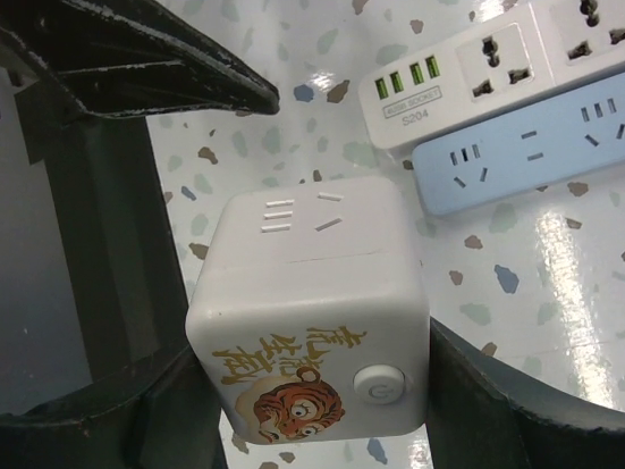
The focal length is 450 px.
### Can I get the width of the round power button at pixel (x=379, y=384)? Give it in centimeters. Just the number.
1.2

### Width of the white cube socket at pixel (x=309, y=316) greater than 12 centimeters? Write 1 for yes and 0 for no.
0

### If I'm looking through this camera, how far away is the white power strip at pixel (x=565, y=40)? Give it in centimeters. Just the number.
23.1

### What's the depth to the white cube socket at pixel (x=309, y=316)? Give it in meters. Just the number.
0.097

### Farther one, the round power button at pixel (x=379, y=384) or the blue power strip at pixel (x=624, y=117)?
blue power strip

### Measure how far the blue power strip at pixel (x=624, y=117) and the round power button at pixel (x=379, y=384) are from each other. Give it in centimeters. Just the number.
21.4

